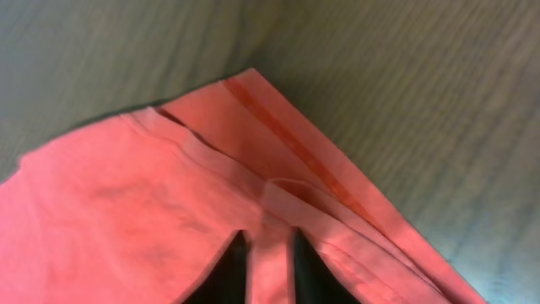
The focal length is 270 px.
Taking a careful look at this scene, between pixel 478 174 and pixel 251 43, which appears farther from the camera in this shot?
pixel 251 43

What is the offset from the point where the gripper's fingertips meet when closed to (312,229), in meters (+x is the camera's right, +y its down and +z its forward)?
(0.024, 0.007, 0.052)

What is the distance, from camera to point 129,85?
0.195 metres

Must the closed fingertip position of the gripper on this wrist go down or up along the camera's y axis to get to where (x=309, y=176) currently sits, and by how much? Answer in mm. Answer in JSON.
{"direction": "up", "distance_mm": 21}

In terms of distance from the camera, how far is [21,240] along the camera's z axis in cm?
21.6

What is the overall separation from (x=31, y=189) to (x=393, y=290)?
0.877 ft

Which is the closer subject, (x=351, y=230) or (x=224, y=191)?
(x=351, y=230)

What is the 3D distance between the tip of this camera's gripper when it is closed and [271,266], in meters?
0.066

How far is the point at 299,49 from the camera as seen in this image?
15.8 centimetres

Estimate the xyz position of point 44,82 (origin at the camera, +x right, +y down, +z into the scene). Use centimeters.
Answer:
(-18.4, -5.6, 22.3)

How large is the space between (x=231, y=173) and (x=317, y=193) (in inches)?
2.05

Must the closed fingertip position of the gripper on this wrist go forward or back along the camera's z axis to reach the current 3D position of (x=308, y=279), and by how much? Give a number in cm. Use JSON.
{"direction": "back", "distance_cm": 3.0}

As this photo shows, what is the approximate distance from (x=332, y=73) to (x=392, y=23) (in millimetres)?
40

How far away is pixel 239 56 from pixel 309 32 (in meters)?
0.044

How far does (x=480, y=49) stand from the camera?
0.427 feet

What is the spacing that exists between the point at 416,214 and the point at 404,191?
0.041 feet

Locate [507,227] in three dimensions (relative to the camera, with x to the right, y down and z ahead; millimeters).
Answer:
(108, 35, 122)

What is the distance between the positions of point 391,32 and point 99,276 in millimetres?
238

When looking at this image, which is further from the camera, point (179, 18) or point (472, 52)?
point (179, 18)

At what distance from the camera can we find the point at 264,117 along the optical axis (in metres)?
0.160

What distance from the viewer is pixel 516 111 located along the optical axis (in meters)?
0.124

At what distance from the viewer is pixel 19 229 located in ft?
0.714

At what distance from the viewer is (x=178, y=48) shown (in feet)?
0.603

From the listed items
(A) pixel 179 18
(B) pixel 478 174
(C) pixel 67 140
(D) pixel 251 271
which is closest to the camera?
(B) pixel 478 174

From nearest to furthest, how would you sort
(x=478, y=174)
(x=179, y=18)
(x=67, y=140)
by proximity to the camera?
(x=478, y=174), (x=179, y=18), (x=67, y=140)

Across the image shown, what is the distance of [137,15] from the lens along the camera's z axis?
19.7 centimetres

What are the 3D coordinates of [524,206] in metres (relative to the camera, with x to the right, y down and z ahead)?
(0.114, 0.025, 0.121)
